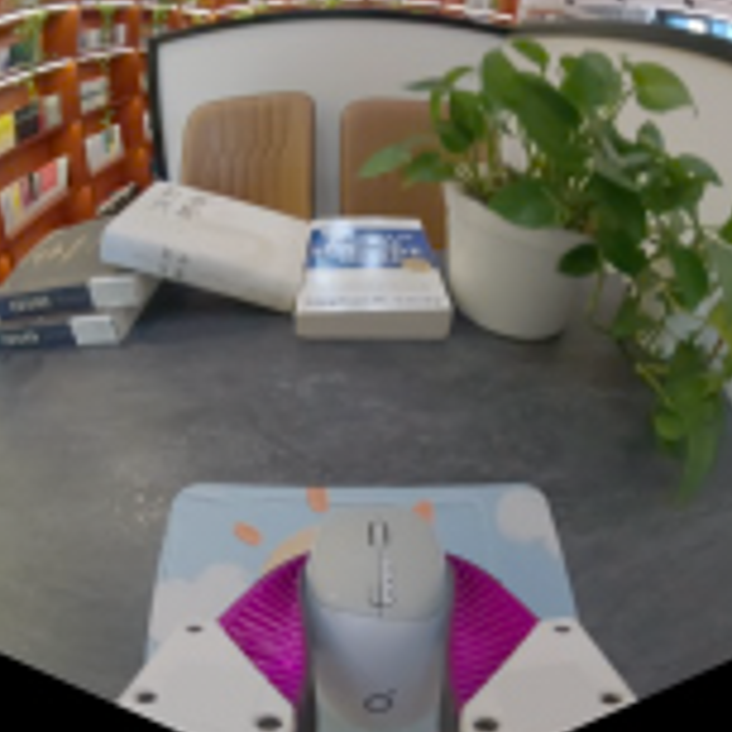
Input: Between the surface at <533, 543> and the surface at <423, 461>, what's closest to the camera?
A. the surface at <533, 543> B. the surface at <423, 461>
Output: A
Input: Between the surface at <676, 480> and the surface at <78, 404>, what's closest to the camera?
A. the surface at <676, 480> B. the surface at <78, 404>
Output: A
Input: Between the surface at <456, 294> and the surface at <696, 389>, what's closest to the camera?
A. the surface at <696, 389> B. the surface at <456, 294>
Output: A
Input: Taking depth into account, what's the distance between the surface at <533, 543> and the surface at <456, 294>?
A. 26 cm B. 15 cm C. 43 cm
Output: A
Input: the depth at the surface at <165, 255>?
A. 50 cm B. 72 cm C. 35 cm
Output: C
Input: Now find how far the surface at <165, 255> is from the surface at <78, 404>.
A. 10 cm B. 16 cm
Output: B
